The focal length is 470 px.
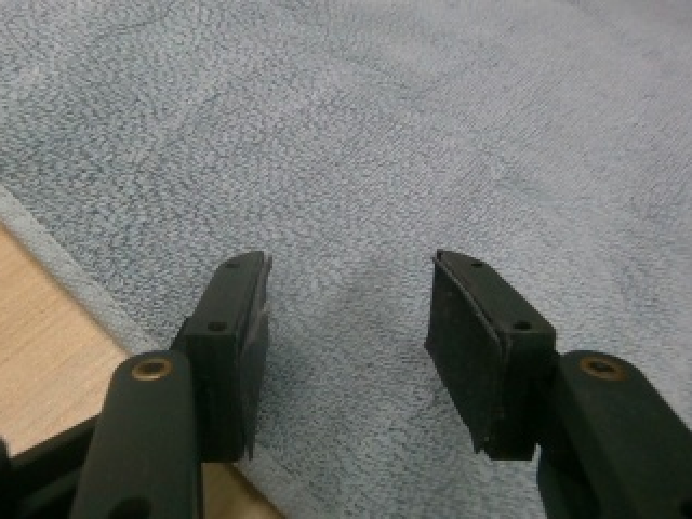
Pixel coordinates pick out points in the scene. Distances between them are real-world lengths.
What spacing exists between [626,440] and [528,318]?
2.4 centimetres

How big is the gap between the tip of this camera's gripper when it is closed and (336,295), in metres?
0.006

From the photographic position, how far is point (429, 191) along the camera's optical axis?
16.1cm

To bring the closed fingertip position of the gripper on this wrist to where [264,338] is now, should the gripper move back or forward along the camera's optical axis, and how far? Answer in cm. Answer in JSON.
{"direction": "back", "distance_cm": 2.6}

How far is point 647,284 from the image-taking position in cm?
17.0

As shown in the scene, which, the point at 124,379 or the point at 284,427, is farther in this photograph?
the point at 284,427

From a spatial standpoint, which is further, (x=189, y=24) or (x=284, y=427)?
(x=189, y=24)

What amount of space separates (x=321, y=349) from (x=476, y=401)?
0.123 feet

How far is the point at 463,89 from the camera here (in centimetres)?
19.3

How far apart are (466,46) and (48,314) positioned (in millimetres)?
191

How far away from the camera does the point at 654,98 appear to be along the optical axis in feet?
0.75

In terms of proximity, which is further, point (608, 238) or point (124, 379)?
point (608, 238)

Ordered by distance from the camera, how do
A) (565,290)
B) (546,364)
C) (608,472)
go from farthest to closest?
(565,290) > (546,364) > (608,472)

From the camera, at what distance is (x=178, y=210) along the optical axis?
0.12m

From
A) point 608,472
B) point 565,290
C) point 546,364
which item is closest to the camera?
point 608,472

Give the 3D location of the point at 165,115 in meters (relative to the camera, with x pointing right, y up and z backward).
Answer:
(-0.056, 0.045, -0.141)

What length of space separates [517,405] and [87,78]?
0.488ft

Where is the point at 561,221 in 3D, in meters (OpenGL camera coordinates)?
(0.075, 0.013, -0.172)

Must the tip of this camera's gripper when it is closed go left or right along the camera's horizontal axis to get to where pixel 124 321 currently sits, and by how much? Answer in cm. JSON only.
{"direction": "left", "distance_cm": 4.6}

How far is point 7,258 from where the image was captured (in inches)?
4.43

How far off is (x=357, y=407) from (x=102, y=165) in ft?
0.29

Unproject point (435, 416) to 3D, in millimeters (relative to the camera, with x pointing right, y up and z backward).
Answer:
(19, -34, -104)

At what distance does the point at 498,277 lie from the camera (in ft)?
0.30

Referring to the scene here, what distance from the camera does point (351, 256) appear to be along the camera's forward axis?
131 millimetres

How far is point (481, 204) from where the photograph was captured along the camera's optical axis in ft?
0.54

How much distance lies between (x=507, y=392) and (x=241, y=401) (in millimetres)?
41

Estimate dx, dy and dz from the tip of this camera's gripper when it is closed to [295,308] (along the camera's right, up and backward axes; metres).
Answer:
(-0.012, -0.004, 0.002)
